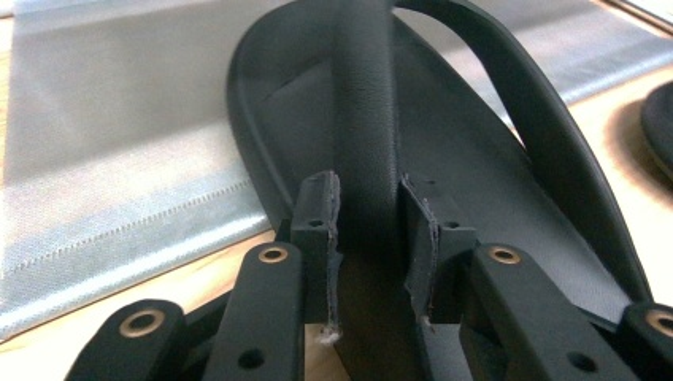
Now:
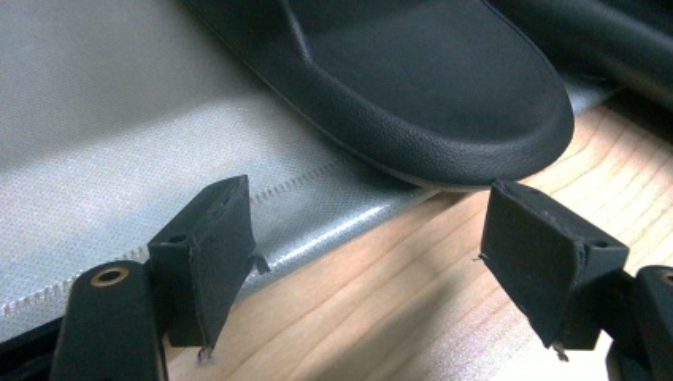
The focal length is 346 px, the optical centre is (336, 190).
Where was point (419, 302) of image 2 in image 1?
hidden
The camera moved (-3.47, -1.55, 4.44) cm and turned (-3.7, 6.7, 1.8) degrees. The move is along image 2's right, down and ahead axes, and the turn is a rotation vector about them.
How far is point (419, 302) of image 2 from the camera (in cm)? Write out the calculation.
Same point in image 1: hidden, so can't triangulate
Estimated depth: about 10.8 cm
